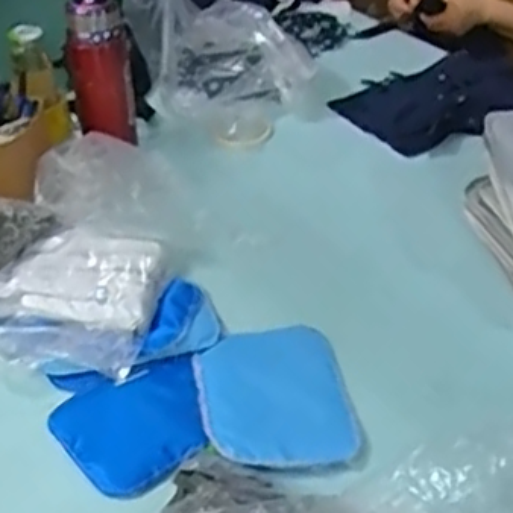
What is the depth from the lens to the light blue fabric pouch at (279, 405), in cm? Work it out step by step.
Edges: (198, 402), (351, 402)
True size parallel to the image plane ≈ 15.7 cm
Size in the image = 351 - 198 = 153 px
Focal length ≈ 860 px
Depth = focal length · true size / size in the image = 860 · 15.7 / 153 = 88.2 cm
